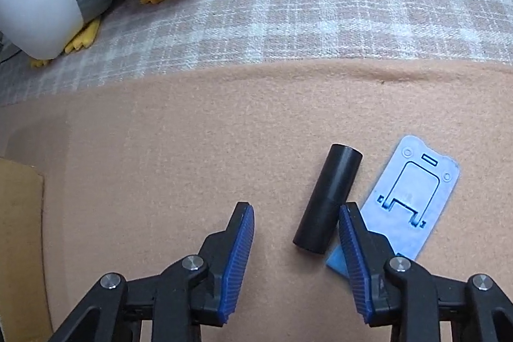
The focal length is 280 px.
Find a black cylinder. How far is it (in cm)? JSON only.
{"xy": [340, 166], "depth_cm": 13.0}
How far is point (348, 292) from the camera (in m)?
0.125
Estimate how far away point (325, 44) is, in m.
0.167
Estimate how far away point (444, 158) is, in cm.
13.0
